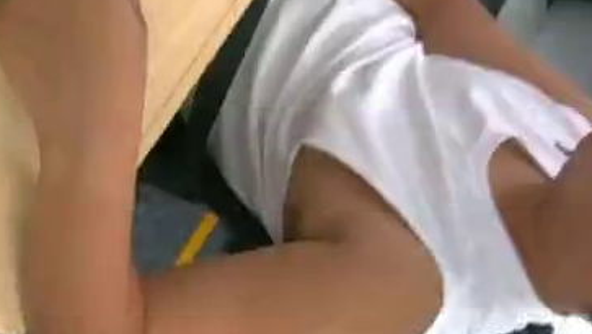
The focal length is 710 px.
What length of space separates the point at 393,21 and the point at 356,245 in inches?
11.38

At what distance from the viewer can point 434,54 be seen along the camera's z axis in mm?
821

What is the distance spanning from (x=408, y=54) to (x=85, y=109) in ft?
1.414

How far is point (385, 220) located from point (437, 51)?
0.815ft

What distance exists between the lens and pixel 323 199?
67.8 cm

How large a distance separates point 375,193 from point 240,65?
0.718ft

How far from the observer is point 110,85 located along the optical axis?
16.72 inches

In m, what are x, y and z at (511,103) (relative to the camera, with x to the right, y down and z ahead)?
(0.204, -0.058, 0.751)

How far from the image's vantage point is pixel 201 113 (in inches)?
31.60

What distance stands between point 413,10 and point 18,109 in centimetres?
52.3

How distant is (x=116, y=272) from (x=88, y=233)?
4.1 centimetres

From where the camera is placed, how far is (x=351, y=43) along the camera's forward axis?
77.7cm

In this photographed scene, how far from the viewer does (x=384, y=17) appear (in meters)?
0.817

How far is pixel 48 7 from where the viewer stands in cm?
40.5

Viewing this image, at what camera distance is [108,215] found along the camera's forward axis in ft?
1.523

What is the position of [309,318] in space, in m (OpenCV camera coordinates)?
(0.010, 0.126, 0.587)

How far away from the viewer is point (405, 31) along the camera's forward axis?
0.820m

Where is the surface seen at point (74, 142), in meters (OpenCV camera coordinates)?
(-0.140, -0.016, 0.434)
